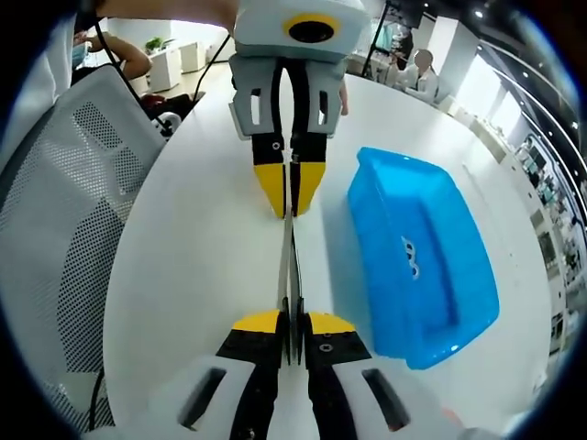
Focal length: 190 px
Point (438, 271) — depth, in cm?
Approximately 15.3cm.
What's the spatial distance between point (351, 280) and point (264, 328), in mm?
~83mm
